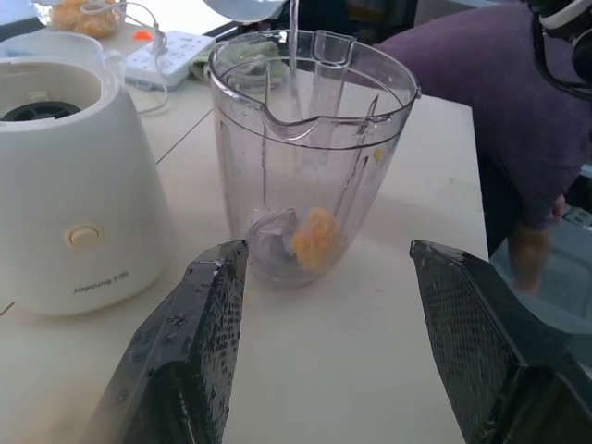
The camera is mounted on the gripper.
Work out how far the spot at pixel (474, 308) is from the camera's viewpoint. Give it in m.
Answer:
0.068
Tell me how far into the scene the spot at pixel (457, 200) sits, measured from the camera. Give it in m.
Answer:
0.441
Depth reading at the spot at pixel (109, 240) in m?
Answer:
0.259
What is the distance between the camera and the spot at pixel (570, 40) in m?
Answer:
0.338
Between the spot at pixel (122, 42) and the spot at pixel (306, 54), what's closest to the camera?
Answer:
spot at pixel (306, 54)
